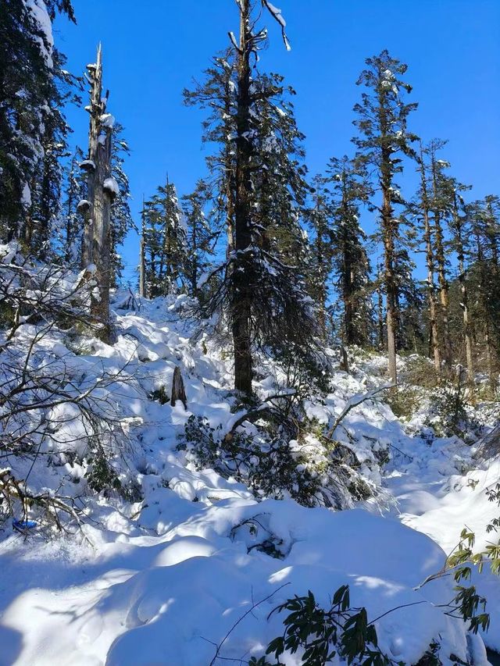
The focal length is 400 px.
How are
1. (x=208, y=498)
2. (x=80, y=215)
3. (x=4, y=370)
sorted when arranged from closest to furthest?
(x=4, y=370), (x=208, y=498), (x=80, y=215)

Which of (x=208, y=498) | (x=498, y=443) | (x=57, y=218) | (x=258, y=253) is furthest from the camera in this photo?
(x=57, y=218)

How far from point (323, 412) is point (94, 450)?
4.81 meters

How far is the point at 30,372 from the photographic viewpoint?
4.35 meters

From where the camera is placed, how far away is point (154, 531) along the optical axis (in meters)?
5.09

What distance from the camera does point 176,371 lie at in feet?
28.1

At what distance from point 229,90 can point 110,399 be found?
9398 mm

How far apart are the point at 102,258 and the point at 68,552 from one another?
6567 millimetres

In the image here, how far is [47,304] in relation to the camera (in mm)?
4297

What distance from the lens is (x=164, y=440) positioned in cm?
738

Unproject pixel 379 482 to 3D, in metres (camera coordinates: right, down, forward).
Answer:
(2.54, 2.95, 7.88)

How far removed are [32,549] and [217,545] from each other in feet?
6.24

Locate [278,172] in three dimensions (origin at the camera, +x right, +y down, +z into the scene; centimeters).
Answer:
(85, -477, 1195)

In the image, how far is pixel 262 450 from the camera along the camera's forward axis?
7.77m

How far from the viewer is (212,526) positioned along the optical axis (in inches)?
184

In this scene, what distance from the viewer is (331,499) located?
21.9 ft

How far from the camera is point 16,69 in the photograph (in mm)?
8852

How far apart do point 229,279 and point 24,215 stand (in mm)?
5571

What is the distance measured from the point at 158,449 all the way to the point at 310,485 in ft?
8.82

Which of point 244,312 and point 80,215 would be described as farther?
point 80,215

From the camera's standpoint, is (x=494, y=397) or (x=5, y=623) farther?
(x=494, y=397)

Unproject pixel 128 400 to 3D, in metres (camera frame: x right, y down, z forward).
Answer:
(-2.26, 1.25, 7.45)

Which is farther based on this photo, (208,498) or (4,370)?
(208,498)
